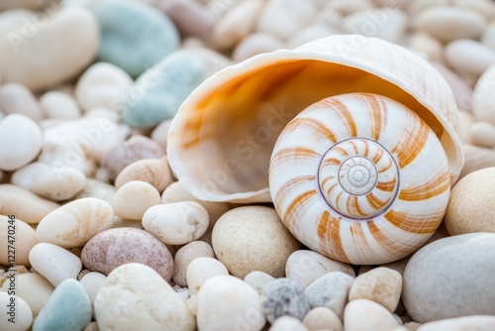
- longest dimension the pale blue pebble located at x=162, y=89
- 2.8 cm
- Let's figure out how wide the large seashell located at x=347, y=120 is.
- 6.4 cm
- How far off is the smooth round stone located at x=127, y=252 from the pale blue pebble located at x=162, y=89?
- 7.0 cm
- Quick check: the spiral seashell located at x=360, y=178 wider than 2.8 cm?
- yes
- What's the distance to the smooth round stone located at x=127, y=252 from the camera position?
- 19.2 cm
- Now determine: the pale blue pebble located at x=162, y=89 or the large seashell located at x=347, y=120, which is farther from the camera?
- the pale blue pebble
